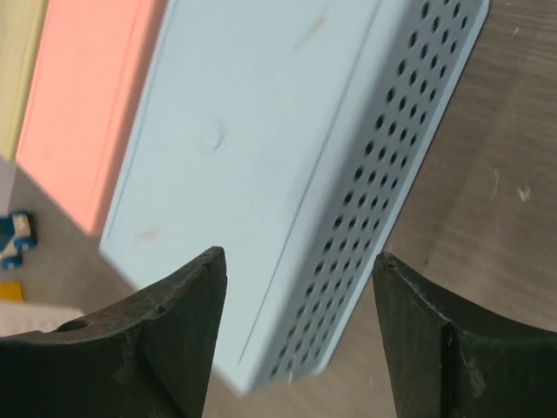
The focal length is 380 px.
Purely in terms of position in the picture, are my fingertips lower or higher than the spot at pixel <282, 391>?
Higher

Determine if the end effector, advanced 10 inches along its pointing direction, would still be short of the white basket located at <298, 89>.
No

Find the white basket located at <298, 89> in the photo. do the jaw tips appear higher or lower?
Lower

